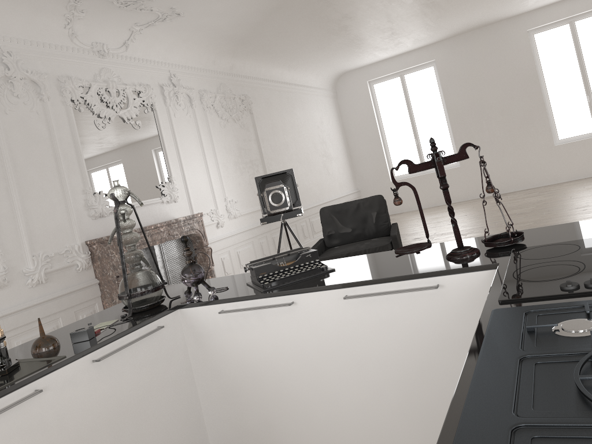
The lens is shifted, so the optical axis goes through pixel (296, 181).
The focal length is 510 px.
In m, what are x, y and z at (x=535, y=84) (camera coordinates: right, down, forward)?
(5.29, -2.13, 11.31)

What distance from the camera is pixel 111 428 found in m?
1.96

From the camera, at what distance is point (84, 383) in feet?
6.24

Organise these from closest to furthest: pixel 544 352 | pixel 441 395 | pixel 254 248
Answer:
pixel 544 352, pixel 441 395, pixel 254 248

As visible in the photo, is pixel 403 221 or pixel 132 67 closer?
pixel 132 67

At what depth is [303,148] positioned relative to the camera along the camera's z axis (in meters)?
10.9

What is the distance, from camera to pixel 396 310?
6.39 ft

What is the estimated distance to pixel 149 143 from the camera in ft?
22.3

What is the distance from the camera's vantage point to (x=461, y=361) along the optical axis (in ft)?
6.10

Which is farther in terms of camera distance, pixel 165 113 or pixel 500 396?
pixel 165 113

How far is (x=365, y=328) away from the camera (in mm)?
2009

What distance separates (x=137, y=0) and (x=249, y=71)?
368 cm

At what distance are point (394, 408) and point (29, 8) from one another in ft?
17.5

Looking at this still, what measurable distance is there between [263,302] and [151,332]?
50 centimetres

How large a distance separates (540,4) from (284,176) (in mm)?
7764

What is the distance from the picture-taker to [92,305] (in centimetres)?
546

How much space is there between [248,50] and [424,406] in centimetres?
782

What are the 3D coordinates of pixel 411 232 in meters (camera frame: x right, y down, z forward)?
(2.06, 0.92, 9.11)

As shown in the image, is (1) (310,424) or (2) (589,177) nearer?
(1) (310,424)

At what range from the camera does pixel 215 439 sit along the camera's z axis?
240 centimetres

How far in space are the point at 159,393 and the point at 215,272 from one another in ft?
17.2

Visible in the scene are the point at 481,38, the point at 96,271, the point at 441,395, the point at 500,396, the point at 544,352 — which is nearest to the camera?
the point at 500,396

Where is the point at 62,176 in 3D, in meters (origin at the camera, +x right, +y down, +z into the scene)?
(-2.49, -0.05, 5.47)
